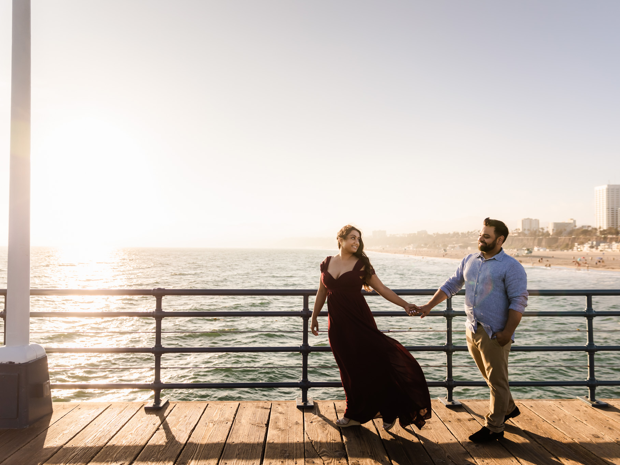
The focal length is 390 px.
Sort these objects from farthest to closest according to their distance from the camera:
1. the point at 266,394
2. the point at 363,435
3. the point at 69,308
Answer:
the point at 69,308 > the point at 266,394 > the point at 363,435

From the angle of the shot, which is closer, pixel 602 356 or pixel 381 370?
pixel 381 370

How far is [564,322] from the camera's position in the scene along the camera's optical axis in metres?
21.4

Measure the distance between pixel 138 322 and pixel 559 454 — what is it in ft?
66.5

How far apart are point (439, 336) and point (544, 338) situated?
4834mm

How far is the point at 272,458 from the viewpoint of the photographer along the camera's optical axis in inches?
114

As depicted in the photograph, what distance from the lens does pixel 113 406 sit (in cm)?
383

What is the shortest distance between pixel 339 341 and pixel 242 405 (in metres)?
1.28

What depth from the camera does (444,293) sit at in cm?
349

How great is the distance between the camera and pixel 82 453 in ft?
9.67

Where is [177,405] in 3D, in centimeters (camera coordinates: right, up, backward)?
(-133, -175, -391)

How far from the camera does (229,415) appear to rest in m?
3.64

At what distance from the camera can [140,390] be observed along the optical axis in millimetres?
11236

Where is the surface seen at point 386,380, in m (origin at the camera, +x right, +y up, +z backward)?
(0.67, -1.29, -3.36)

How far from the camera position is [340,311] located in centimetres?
343

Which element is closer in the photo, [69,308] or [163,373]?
[163,373]

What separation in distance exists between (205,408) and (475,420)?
2570mm

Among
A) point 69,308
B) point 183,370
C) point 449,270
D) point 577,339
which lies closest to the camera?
point 183,370

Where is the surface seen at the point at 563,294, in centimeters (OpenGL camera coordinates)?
(270, -67, -412)

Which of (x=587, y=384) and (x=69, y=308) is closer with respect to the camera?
(x=587, y=384)

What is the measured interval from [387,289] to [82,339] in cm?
1724

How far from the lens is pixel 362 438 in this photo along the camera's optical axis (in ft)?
10.6

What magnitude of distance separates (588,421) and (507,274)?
5.80 feet
